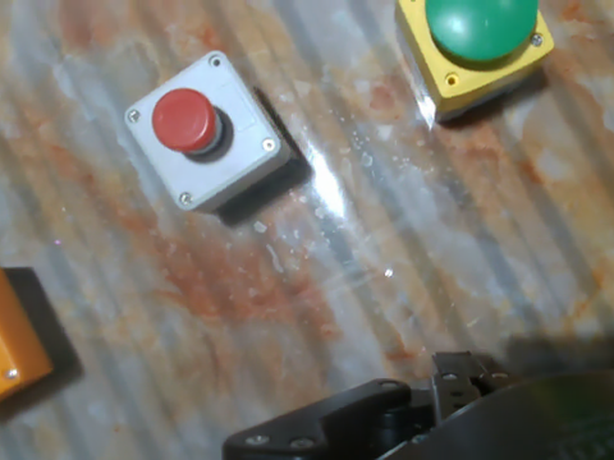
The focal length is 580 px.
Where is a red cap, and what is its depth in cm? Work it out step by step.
Location: (186, 116)
Edges: (152, 120), (216, 120)
Span in pixels = 216 - 152 = 64 px
True span ≈ 3.5 cm
Distance from the camera = focal length * true span / span in pixels = 580 * 3.5 / 64 = 31.7 cm
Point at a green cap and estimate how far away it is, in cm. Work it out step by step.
Location: (481, 27)
Edges: (431, 31), (532, 31)
Span in pixels = 532 - 431 = 101 px
True span ≈ 5.4 cm
Distance from the camera = focal length * true span / span in pixels = 580 * 5.4 / 101 = 31.0 cm
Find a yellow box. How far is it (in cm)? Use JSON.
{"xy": [461, 87], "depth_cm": 33.3}
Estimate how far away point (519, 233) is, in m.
0.39
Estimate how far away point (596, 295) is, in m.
0.39
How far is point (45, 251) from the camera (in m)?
0.42
